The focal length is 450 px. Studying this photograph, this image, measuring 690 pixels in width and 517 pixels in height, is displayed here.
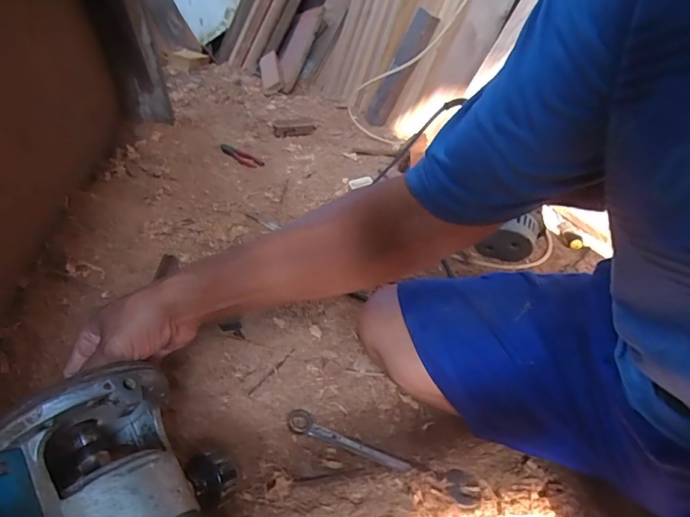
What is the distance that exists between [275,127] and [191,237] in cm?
71.0

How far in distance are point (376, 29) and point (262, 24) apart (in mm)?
730

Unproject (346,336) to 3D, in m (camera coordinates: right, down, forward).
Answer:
(0.000, 0.126, 0.727)

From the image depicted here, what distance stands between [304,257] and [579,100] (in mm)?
223

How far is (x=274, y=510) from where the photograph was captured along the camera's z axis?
1.674 feet

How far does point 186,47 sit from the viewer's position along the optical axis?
6.336 ft

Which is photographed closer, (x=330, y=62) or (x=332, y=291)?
(x=332, y=291)

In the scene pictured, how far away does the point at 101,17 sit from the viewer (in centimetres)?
96.7

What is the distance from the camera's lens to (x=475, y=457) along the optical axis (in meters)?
0.58

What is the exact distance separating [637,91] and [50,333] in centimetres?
74.2

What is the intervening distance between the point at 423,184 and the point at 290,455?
387mm

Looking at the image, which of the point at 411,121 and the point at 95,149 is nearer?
the point at 95,149

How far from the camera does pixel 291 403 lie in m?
0.62

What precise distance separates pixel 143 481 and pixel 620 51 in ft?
1.30

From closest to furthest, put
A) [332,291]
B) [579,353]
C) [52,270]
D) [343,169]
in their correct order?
[332,291]
[579,353]
[52,270]
[343,169]

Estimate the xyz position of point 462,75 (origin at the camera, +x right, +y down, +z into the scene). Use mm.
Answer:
(351, -558, 1405)

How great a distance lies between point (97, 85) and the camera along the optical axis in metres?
1.04

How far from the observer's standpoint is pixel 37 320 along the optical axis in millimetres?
648

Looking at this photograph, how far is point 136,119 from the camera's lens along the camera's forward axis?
1.27 meters

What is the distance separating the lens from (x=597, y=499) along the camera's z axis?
0.54m

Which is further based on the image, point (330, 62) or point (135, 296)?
point (330, 62)

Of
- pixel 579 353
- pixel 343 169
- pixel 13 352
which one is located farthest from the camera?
pixel 343 169

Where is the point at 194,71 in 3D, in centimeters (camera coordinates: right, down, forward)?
(-63.6, -78.3, 181.8)
